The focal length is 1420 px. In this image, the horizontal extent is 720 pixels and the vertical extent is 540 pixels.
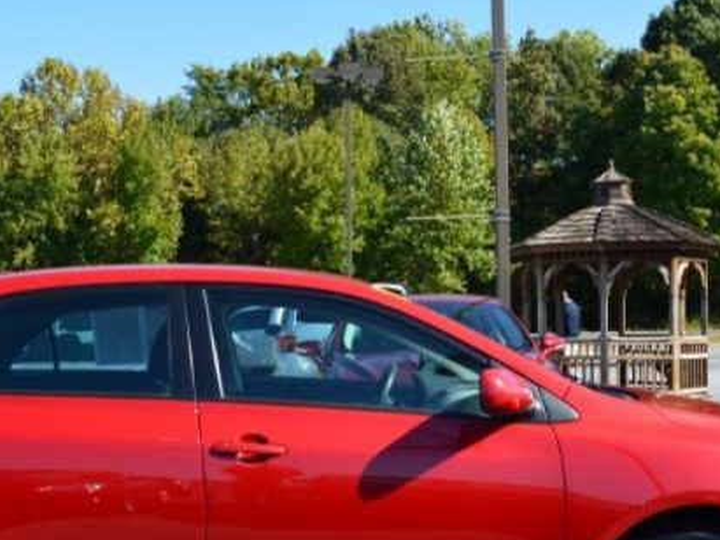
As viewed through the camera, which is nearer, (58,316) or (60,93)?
(58,316)

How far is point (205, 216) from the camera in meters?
65.5

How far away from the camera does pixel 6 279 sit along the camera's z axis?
17.8ft

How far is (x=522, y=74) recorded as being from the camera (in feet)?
253

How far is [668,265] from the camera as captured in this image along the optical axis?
2273 centimetres

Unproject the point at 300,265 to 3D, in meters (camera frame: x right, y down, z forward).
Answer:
(-2.42, -0.18, 57.47)

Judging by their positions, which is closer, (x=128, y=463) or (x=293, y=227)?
(x=128, y=463)

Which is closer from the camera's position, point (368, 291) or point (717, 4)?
point (368, 291)

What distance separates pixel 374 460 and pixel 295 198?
2154 inches

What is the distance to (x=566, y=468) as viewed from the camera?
5.14 m

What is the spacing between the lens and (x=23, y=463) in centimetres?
501

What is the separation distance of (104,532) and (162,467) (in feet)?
1.03

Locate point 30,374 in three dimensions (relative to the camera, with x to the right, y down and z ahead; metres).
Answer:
(-1.24, 0.39, 5.24)

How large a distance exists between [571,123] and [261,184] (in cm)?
1550

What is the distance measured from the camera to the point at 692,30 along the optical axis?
64.1 meters

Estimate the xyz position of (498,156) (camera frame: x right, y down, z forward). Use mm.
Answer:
(1452, -1191, 15135)

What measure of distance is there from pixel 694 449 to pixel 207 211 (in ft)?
194

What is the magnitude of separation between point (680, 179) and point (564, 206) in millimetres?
8320

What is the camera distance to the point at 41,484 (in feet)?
16.4

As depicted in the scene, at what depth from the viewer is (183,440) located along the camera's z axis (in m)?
5.06

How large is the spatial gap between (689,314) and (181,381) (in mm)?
63086
